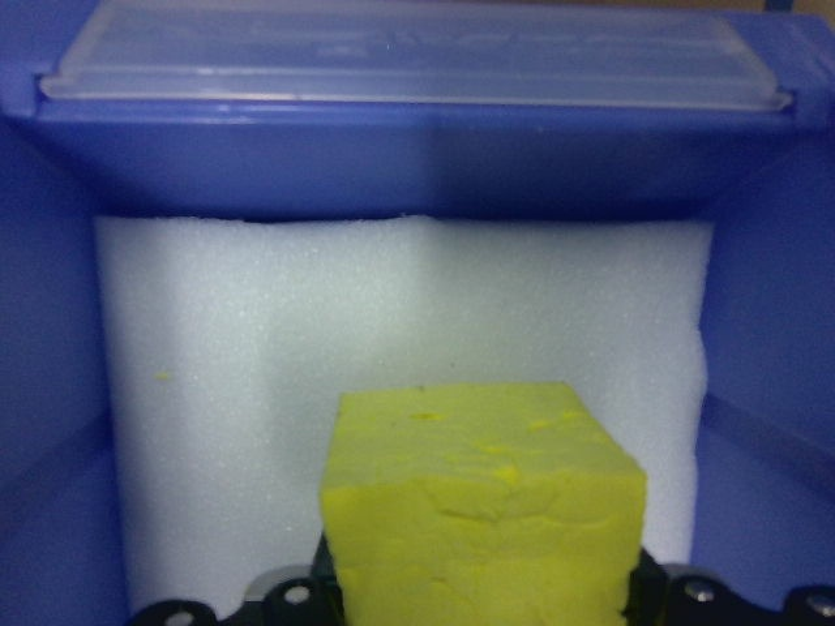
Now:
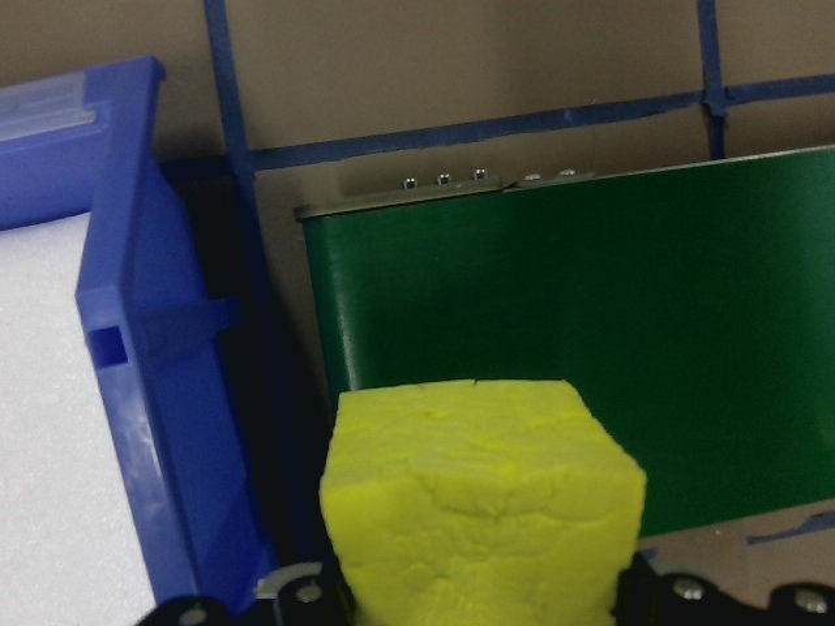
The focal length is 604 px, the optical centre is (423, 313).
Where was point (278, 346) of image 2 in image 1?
hidden
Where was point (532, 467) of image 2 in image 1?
moved
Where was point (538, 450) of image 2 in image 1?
moved
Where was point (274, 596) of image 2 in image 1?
on the gripper
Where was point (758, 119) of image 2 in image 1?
out of view
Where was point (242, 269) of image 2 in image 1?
hidden
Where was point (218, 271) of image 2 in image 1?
hidden
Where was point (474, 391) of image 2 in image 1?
moved
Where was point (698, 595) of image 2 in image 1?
on the gripper
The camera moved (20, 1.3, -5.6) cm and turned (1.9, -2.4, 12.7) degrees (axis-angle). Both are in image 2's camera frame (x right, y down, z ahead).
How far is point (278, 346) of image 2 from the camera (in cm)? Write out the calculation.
Same point in image 1: hidden, so can't triangulate
Depth by eye ≈ 29.8 cm
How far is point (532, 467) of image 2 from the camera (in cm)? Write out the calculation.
Same point in image 1: it moved, so can't triangulate
Depth by eye ≈ 11.6 cm
